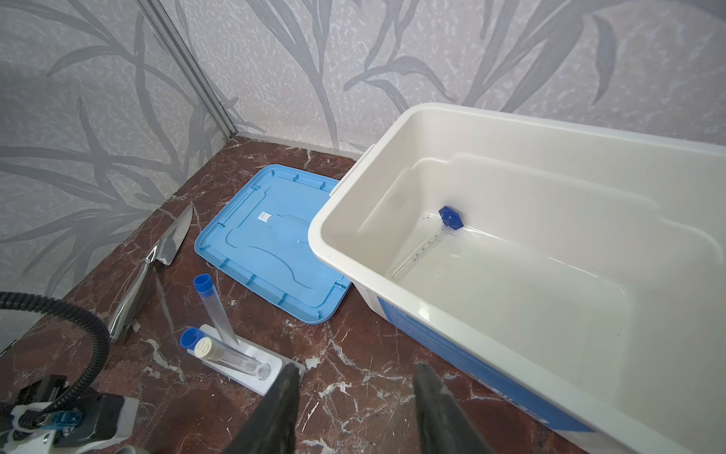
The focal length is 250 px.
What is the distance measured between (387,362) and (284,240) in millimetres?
265

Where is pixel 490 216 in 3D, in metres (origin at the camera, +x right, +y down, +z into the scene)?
(0.196, -0.015, 0.366)

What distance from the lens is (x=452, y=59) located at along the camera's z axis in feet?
1.24

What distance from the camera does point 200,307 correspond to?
1.430ft

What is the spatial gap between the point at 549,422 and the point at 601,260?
19.1 centimetres

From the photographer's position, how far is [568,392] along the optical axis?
0.449 ft

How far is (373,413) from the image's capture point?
0.978 feet

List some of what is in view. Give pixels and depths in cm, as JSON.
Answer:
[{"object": "white box", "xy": [393, 137], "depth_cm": 30.1}]

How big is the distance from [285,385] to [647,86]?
0.47m

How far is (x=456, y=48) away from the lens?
36.6cm

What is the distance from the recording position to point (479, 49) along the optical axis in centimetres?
35.3

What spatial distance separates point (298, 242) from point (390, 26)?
0.35m

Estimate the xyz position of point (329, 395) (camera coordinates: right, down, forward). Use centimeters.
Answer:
(-2.9, 19.5, 31.8)

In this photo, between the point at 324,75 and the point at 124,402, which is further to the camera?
the point at 324,75

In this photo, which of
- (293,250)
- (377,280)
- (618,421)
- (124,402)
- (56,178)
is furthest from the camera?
(56,178)

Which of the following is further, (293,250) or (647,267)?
(293,250)

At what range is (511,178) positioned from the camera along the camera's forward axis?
0.31 m

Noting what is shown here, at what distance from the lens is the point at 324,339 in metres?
0.36
